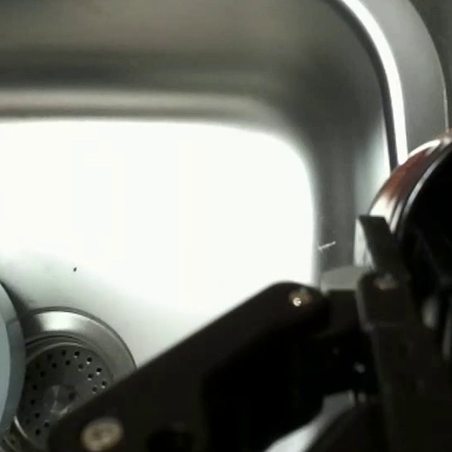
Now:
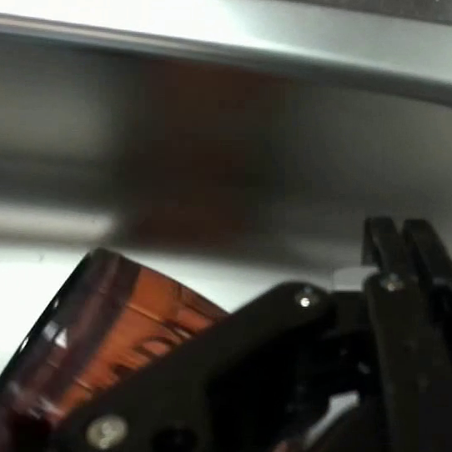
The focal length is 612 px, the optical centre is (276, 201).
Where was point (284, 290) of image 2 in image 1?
on the gripper
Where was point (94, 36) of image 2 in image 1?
out of view
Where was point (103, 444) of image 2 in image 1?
on the gripper
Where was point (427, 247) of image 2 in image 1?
on the gripper
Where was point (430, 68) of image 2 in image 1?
out of view
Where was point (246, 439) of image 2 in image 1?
on the gripper
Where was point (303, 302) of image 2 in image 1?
on the gripper
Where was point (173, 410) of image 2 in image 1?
on the gripper
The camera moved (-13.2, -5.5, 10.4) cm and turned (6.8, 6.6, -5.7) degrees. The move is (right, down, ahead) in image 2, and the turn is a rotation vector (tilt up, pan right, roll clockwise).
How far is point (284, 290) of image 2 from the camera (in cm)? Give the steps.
In image 1: it moves with the camera, so can't triangulate
Depth ≈ 12.2 cm
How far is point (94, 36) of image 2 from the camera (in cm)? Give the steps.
In image 1: out of view, so can't triangulate
Depth ≈ 19.9 cm
